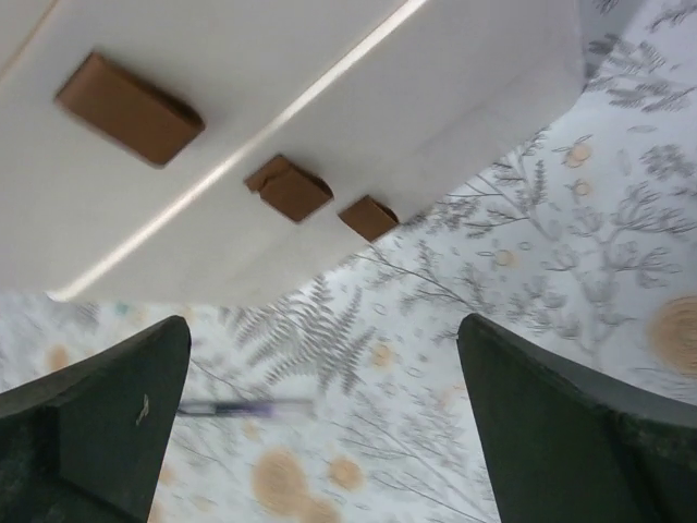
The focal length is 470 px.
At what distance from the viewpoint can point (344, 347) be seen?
0.314 meters

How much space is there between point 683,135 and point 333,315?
0.218 m

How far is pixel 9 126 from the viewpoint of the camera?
121mm

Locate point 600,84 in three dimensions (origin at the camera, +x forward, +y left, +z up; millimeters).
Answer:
(260, -135, 95)

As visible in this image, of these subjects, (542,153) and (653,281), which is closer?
(653,281)

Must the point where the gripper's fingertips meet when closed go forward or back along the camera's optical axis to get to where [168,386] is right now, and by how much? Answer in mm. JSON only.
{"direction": "back", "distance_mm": 22}

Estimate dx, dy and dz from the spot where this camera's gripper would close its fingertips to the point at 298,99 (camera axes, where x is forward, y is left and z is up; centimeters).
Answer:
(1.1, 0.9, 7.5)

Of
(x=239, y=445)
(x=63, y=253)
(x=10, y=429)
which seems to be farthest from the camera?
(x=239, y=445)

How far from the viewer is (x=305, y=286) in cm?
33.5

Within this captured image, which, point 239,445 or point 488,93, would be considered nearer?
point 488,93

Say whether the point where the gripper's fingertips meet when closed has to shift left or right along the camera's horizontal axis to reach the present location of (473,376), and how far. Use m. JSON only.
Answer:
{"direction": "right", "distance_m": 0.044}

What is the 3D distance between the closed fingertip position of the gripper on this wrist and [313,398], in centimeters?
18.8

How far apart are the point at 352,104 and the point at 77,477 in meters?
0.143

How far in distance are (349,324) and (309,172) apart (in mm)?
141

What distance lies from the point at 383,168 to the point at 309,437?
19.3 centimetres

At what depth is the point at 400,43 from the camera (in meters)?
0.157

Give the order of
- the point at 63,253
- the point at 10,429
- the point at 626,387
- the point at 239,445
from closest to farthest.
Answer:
the point at 10,429
the point at 626,387
the point at 63,253
the point at 239,445

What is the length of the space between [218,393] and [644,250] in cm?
29.7

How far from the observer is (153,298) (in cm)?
25.1

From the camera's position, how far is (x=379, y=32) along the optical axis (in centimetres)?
14.9

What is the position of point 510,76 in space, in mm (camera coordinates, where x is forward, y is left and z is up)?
(207, -70, 80)

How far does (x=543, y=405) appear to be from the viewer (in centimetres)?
9.3

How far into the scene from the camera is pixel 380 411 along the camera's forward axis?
29.7 centimetres

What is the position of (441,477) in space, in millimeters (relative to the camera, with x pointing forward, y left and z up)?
(274, -54, -126)

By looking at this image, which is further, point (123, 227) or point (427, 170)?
point (427, 170)

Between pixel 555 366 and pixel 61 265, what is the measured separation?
189 mm

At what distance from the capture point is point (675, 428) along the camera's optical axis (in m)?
0.060
